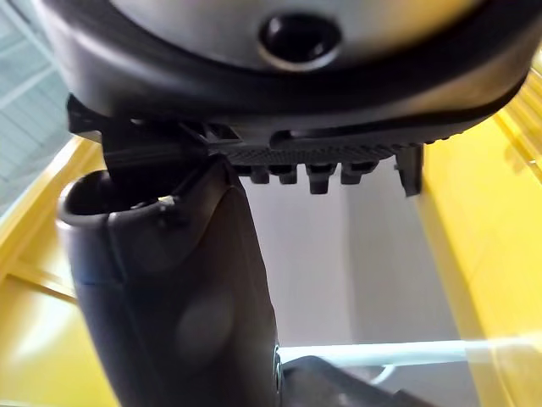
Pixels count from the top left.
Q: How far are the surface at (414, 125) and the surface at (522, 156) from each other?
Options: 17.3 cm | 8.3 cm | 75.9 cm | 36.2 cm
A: 17.3 cm
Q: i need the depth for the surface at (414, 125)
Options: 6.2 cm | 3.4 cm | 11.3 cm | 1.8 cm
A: 6.2 cm
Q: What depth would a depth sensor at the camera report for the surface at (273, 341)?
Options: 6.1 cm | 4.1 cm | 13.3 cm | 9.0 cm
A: 9.0 cm
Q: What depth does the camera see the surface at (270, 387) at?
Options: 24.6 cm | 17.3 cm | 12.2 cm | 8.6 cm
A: 8.6 cm
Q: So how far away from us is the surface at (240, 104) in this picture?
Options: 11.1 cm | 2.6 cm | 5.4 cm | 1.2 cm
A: 5.4 cm
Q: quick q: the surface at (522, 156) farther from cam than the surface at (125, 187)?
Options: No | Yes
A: Yes
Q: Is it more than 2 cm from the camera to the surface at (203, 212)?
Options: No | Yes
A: Yes
